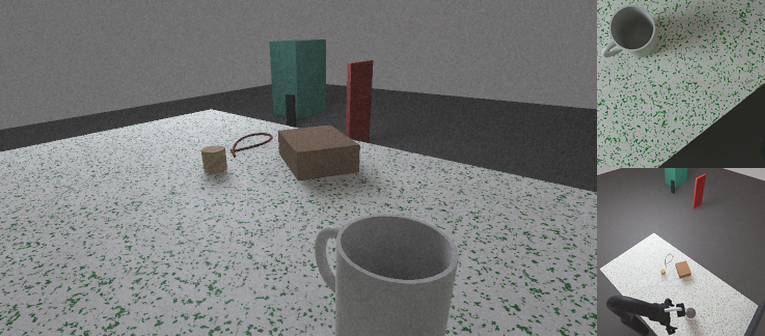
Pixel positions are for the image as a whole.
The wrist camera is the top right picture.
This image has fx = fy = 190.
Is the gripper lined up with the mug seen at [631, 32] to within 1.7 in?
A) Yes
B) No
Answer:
B
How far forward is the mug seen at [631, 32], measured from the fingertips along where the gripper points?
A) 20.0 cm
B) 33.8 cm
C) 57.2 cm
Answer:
B
